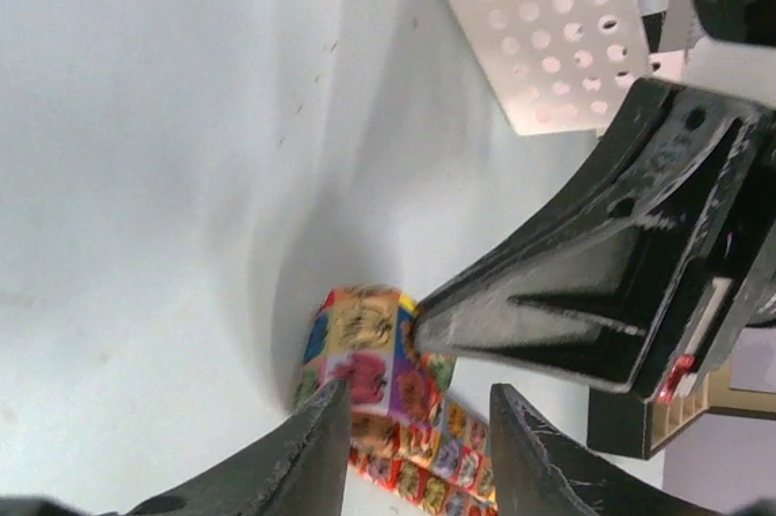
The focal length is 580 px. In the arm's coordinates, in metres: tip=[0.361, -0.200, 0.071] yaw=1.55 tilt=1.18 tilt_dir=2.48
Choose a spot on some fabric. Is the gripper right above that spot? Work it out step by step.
Fabric: pixel (349, 341)
Going straight down, the gripper lands at: (245, 375)
Error right in the image ≈ 0.020 m
Error up in the image ≈ 0.010 m
Image right, in the arm's axes = (cos(yaw), sin(yaw)) = (cos(1.55), sin(1.55)) = (0.021, 1.000)
Image up, in the arm's axes = (-sin(yaw), cos(yaw)) = (-1.000, 0.021)
Move = error right * image right + error up * image up = 0.020 * (0.021, 1.000) + 0.010 * (-1.000, 0.021) = (-0.010, 0.020) m
Target = tip + move = (0.361, -0.200) + (-0.010, 0.020) = (0.351, -0.180) m
Length of the move = sqrt((-0.010)^2 + 0.020^2) = 0.022 m
Lined up (within 0.02 m)? 0.022 >= 0.02, so no
